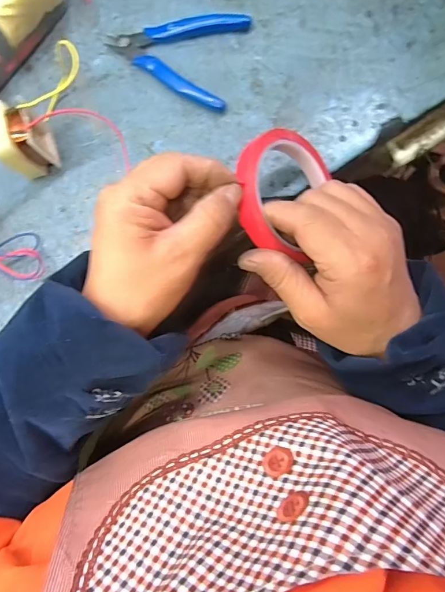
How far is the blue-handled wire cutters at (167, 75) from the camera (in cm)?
34.7
